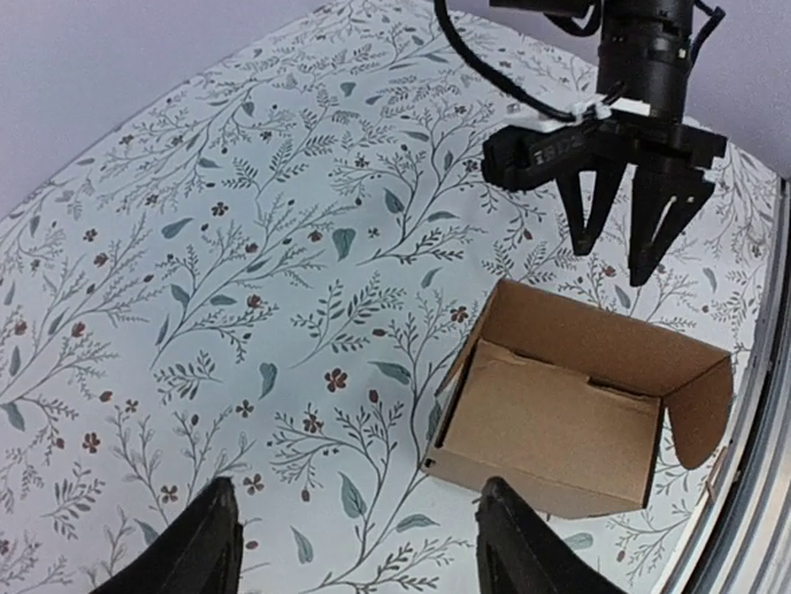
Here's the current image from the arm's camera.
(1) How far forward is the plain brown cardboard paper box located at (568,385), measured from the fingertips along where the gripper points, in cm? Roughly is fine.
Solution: 10 cm or so.
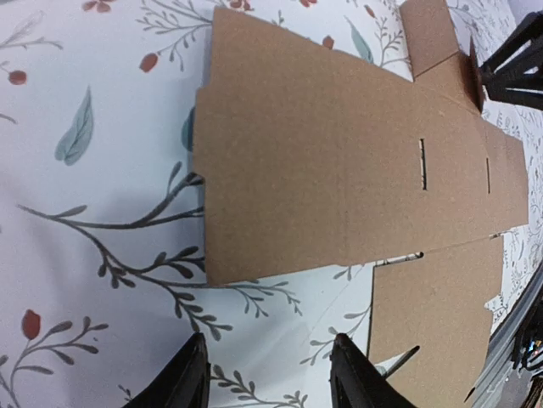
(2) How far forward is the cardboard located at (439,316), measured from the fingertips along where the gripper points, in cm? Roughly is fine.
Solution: 5 cm or so.
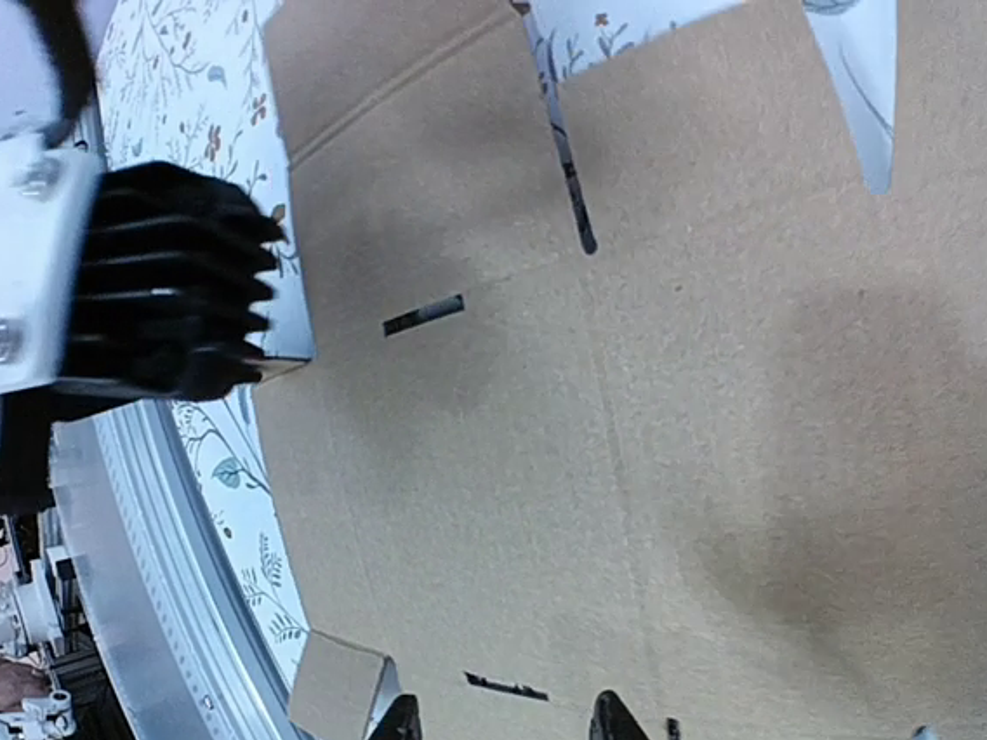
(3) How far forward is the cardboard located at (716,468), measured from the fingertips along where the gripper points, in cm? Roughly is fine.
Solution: 4 cm or so.
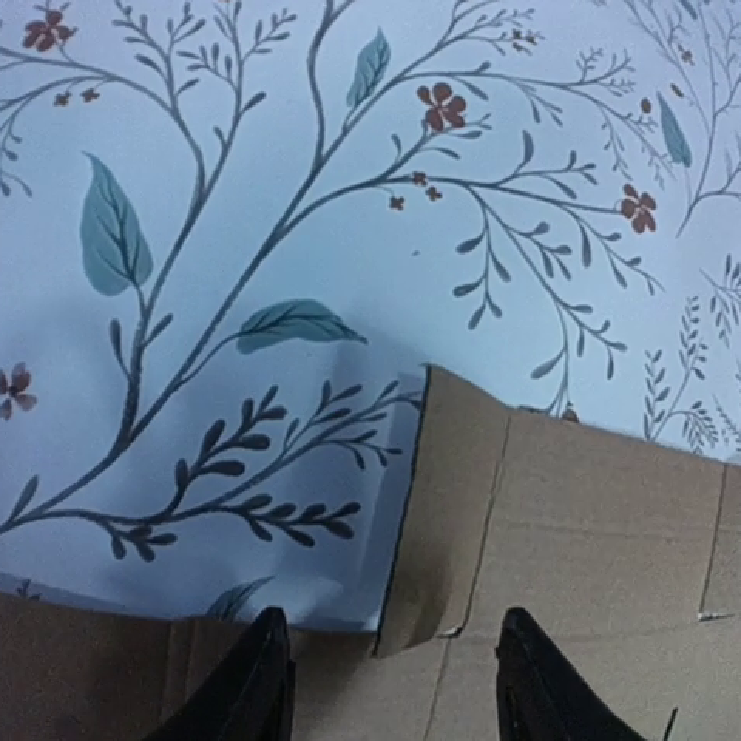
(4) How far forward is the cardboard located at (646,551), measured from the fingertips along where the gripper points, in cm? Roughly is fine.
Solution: 4 cm or so.
